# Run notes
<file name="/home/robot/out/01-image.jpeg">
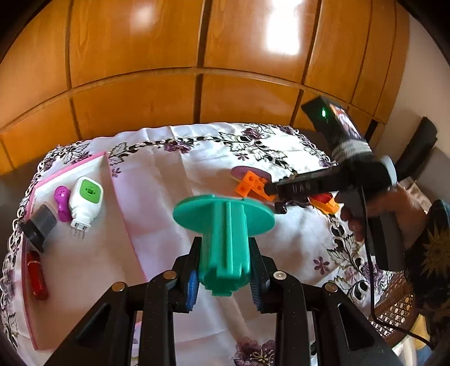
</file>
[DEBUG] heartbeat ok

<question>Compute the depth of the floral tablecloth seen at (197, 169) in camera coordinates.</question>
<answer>31.5 centimetres</answer>
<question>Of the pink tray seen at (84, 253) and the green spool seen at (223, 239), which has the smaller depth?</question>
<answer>The green spool</answer>
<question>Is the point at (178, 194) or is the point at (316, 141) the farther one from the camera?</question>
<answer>The point at (316, 141)</answer>
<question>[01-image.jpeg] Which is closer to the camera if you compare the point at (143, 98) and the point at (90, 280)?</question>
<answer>The point at (90, 280)</answer>
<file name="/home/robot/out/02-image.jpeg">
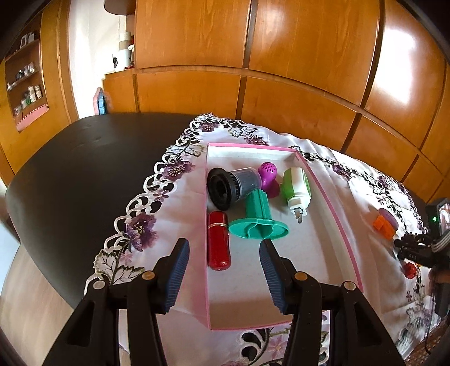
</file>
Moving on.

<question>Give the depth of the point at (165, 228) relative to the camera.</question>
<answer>22.2 centimetres</answer>
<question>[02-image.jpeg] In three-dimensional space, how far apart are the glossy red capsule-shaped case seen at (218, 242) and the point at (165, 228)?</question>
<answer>8.1 centimetres</answer>
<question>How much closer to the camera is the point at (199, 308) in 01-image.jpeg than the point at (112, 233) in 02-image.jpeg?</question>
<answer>5.4 centimetres</answer>
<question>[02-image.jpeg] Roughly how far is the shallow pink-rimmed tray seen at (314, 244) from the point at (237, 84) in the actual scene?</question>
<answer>46.6 centimetres</answer>
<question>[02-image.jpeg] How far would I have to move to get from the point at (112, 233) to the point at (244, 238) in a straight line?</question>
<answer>18.6 centimetres</answer>
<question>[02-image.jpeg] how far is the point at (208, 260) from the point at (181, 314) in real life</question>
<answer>7.0 centimetres</answer>
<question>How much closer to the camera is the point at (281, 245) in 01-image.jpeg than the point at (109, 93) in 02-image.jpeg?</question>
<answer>31.6 centimetres</answer>
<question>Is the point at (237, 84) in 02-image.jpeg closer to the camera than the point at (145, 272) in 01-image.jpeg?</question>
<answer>No</answer>
